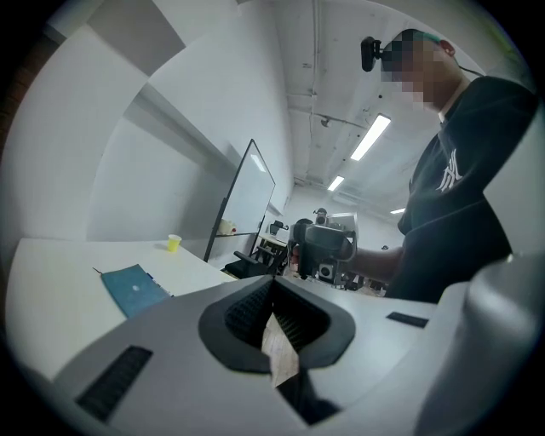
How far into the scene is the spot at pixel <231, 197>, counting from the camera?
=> 38.4 in, roughly.
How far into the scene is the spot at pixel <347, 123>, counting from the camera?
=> 66.1 in, roughly.
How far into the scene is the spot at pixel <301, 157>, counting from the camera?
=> 130.7 in, roughly.
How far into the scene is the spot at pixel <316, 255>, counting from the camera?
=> 8.2 in, roughly.
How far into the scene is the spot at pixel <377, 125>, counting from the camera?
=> 46.8 in, roughly.
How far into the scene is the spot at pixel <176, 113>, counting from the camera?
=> 18.8 in, roughly.
